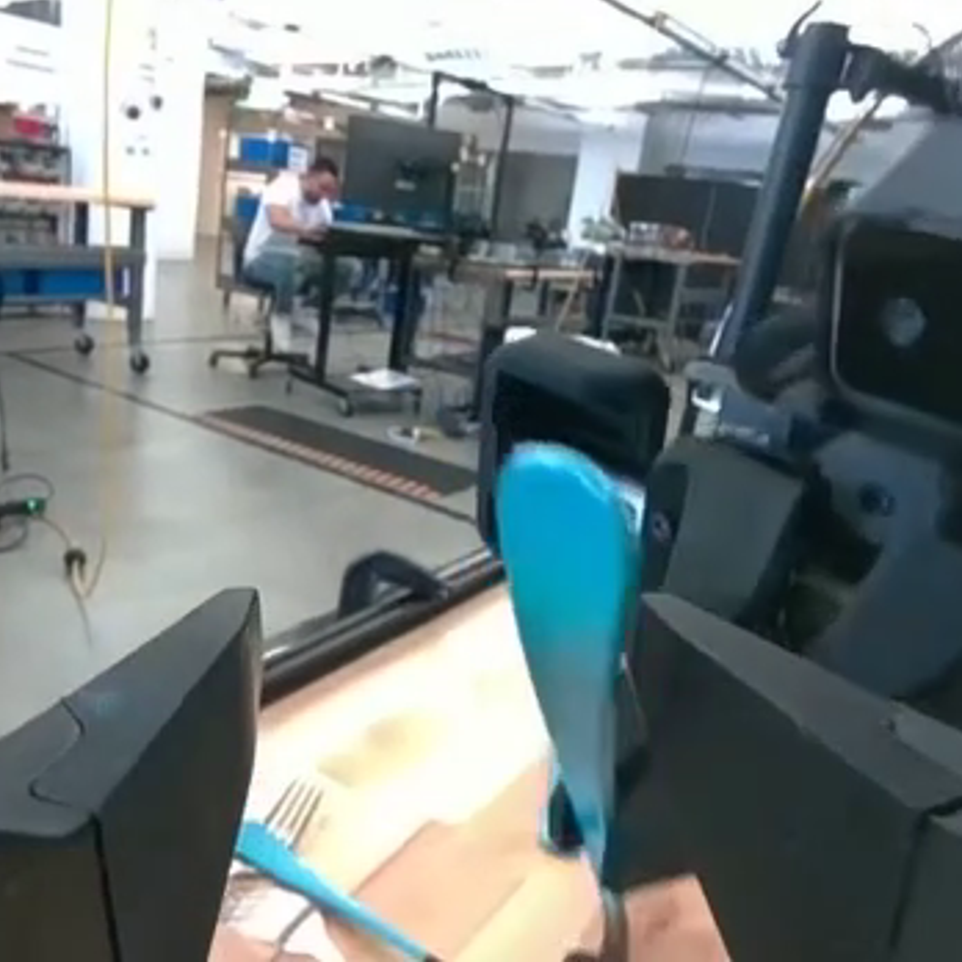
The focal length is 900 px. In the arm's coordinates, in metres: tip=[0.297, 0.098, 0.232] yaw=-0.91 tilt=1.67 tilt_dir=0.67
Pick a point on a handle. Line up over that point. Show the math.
Handle: pixel (562, 604)
Going straight down, the gripper lands at: (450, 629)
Offset right in the picture ≈ 0.012 m
Offset up in the picture ≈ -0.004 m
Picture right, in the arm's axes = (cos(yaw), sin(yaw)) = (cos(-0.91), sin(-0.91)) = (0.614, -0.790)
Picture up, in the arm's axes = (-sin(yaw), cos(yaw)) = (0.790, 0.614)
Move = offset right × picture right + offset up × picture up = 0.012 × (0.614, -0.790) + (-0.004) × (0.790, 0.614) = (0.004, -0.012) m
New position = tip + move = (0.297, 0.098) + (0.004, -0.012) = (0.301, 0.086) m
Length of the move = √(0.004² + (-0.012)²) = 0.013 m
Already lined up (within 0.02 m)? 0.013 < 0.02, so yes
